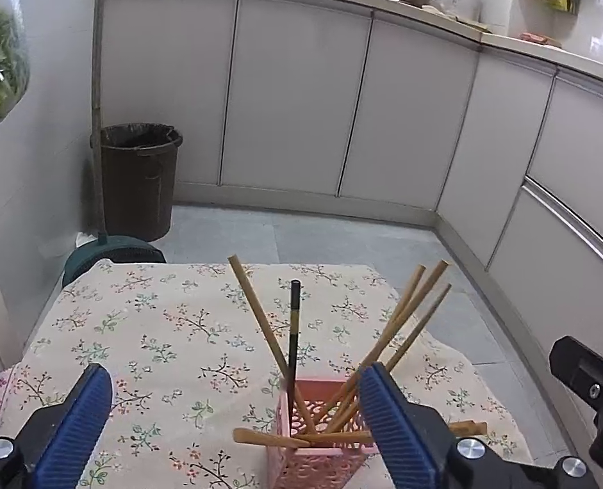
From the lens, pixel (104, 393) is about 9.9 centimeters away.
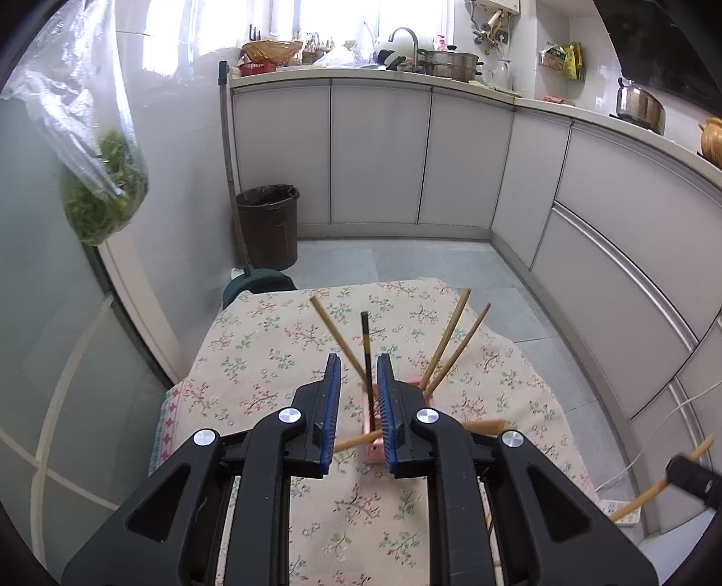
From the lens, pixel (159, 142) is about 45.2 centimeters away.
